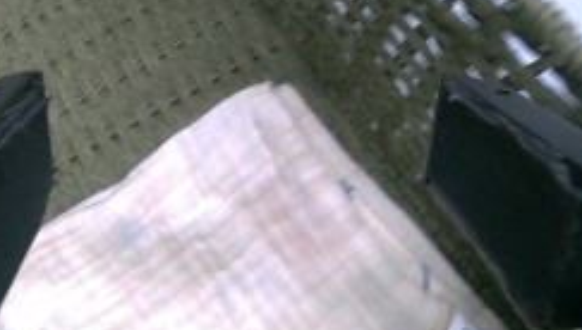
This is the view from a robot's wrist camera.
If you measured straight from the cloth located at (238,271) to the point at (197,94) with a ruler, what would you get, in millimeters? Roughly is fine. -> approximately 83mm
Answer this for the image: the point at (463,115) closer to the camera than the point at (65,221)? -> yes
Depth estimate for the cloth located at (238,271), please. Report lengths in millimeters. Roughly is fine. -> approximately 197mm
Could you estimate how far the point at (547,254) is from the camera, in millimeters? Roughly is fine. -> approximately 81mm
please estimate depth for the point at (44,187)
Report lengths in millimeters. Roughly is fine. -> approximately 94mm
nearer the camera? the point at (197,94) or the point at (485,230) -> the point at (485,230)
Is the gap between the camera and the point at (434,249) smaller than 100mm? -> no
